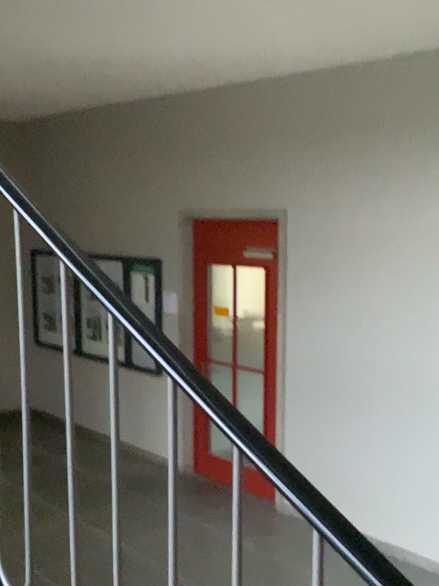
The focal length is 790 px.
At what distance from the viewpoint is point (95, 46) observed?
4.76 meters

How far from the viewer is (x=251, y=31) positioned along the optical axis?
4454 millimetres

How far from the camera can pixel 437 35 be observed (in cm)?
466

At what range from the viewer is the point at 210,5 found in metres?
3.86
